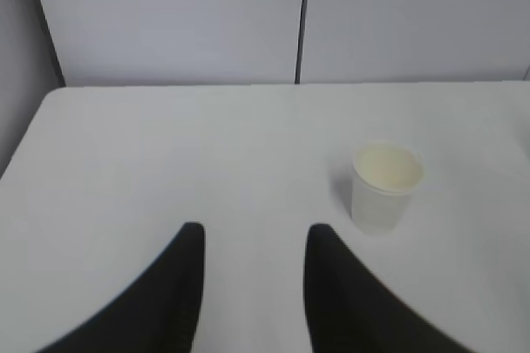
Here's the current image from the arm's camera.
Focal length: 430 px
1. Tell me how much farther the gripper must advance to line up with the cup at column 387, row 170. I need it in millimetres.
284 millimetres.
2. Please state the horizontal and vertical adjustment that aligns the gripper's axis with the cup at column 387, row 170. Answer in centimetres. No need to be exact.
Right 13 centimetres, then down 12 centimetres.
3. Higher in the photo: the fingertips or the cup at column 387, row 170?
The cup at column 387, row 170.
